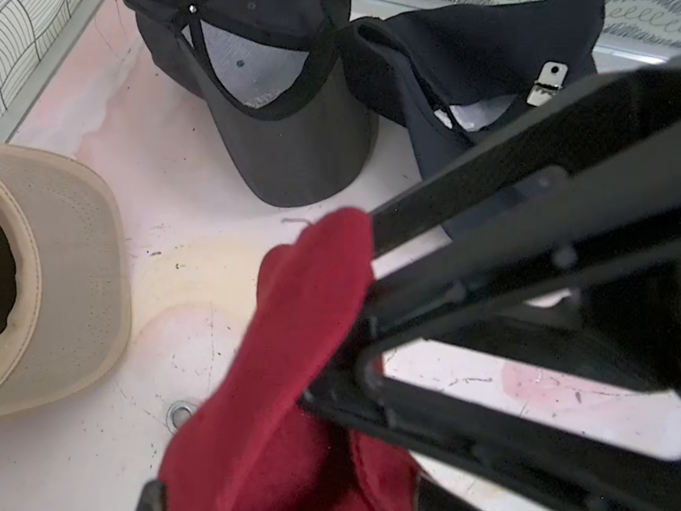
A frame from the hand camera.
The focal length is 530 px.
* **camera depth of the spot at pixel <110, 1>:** 21 in
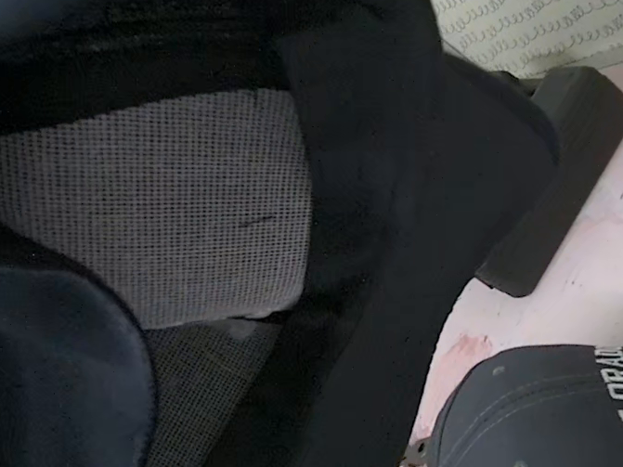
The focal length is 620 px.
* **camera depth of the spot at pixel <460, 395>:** 13 in
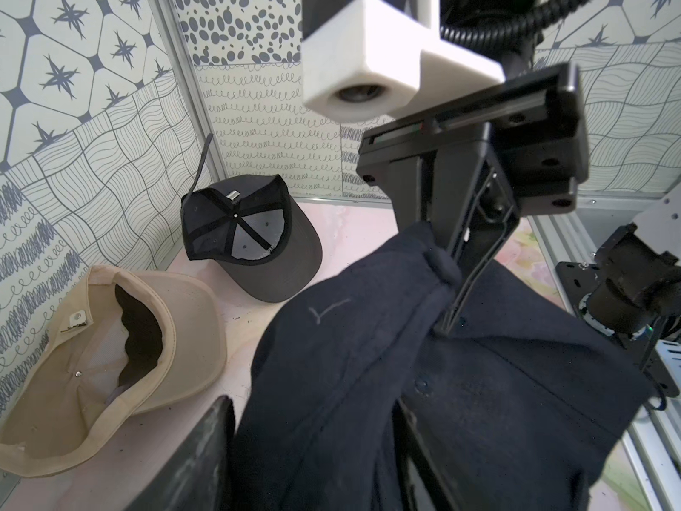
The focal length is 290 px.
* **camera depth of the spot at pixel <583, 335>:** 6 in
